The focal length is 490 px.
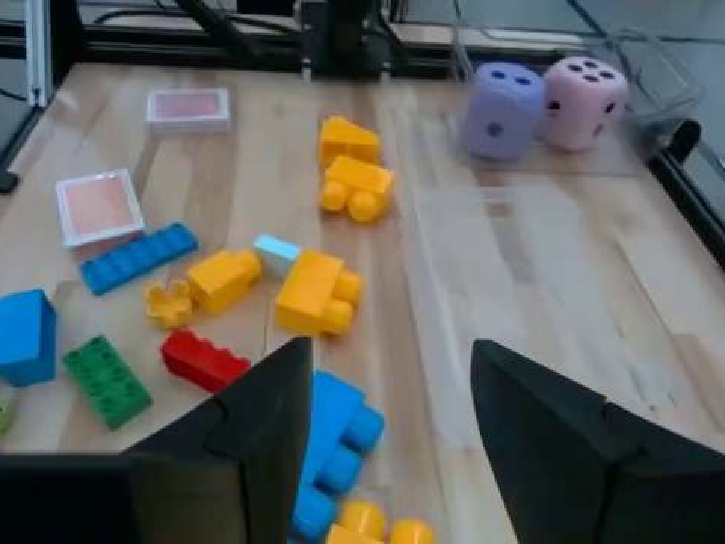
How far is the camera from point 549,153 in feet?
1.969

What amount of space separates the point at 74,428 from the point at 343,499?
18.9 cm

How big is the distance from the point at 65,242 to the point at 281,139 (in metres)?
0.261

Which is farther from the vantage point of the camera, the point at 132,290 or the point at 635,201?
the point at 635,201

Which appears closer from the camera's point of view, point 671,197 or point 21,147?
point 21,147

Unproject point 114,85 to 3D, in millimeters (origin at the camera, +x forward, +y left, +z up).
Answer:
(615, 317, 238)

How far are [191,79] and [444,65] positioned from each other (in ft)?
1.154

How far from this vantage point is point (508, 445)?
0.287 ft

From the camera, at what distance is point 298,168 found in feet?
1.774

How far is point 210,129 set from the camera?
0.567 metres

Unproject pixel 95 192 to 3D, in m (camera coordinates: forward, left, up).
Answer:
(0.460, 0.254, 0.076)

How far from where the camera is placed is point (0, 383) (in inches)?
13.47

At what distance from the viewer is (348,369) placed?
0.383 meters

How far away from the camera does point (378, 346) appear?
15.74 inches

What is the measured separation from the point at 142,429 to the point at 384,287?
224 millimetres

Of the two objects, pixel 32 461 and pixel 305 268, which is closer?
pixel 32 461

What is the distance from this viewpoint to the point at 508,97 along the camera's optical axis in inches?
20.93

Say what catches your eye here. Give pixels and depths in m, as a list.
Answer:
- blue brick [334, 440]: 0.313 m
